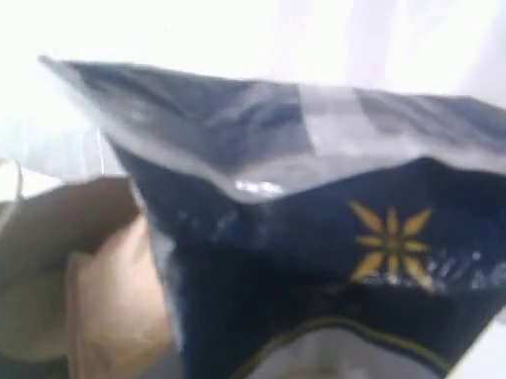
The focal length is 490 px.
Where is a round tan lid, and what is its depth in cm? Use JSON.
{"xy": [19, 317], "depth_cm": 38.1}
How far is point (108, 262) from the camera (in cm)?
41.0
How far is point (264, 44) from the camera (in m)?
0.673
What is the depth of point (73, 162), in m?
0.890
